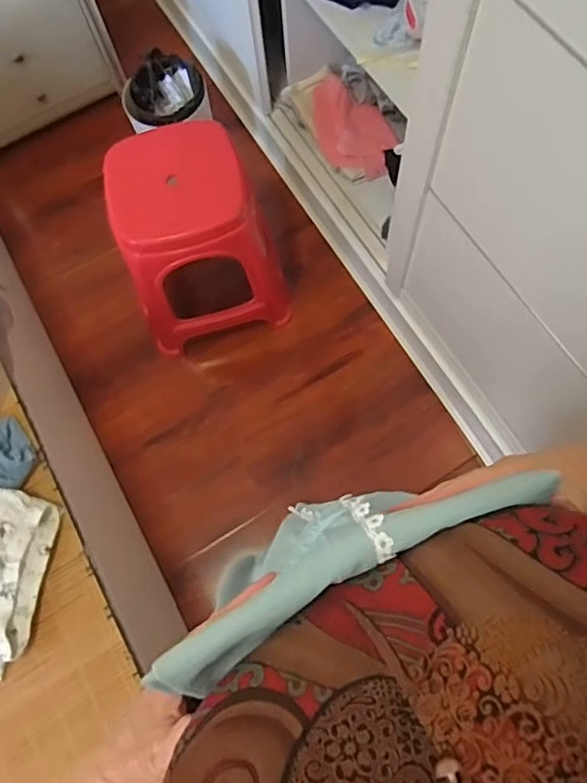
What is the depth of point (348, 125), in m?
1.430
